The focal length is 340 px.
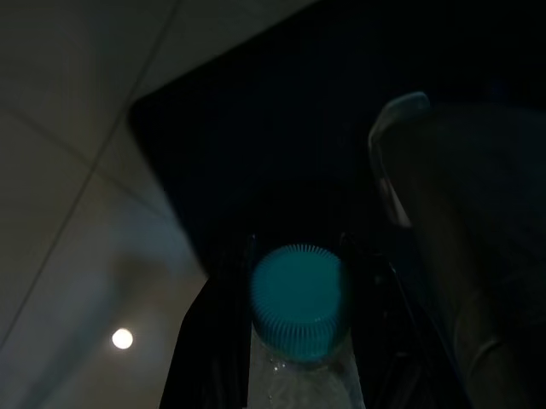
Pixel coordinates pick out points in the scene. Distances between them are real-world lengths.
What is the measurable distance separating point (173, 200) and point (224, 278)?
0.55 m

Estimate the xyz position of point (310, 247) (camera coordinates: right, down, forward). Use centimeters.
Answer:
(1.1, 1.2, 9.8)

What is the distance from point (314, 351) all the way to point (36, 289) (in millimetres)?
855

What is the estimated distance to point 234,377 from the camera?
0.07 metres

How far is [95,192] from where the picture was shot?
24.97 inches

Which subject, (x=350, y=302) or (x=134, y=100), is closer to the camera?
(x=350, y=302)

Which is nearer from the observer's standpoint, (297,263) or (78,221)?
(297,263)

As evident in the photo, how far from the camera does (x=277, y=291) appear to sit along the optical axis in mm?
89

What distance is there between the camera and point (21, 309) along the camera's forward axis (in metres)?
0.77

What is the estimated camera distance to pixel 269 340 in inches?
3.43

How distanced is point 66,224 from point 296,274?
709 mm

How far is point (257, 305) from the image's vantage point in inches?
3.44

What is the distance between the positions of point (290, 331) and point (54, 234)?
29.20 inches

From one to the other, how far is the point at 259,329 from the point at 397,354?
0.119 feet

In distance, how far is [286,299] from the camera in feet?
0.29

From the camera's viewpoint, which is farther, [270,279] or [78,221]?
[78,221]

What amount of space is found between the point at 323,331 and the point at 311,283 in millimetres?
13

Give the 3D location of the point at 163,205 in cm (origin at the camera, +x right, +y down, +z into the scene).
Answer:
(-19.8, 0.2, 61.9)

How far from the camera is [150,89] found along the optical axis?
1.905 feet

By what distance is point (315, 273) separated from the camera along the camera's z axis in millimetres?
92

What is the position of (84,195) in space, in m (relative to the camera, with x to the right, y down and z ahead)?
(-0.356, -0.017, 0.641)
